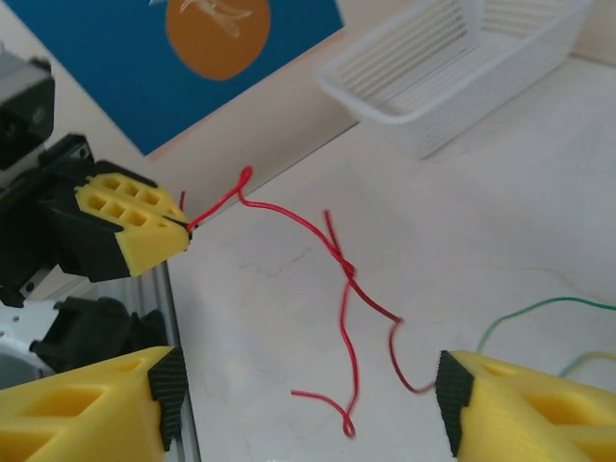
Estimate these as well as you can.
Of the two, the point at (585,324) and the point at (65,376), the one nearest the camera is the point at (65,376).
The distance from the camera to the point at (263,100) comes out to 662 millimeters.
The estimated depth of the point at (38,301) from the camera is 403 millimeters.
The point at (171,312) sits 556 millimeters from the camera.
Comparing the point at (433,180) with the point at (580,321), the object at greater depth is the point at (433,180).
The straight-line distance between the point at (433,180) and the point at (585,324) is 247 millimeters.
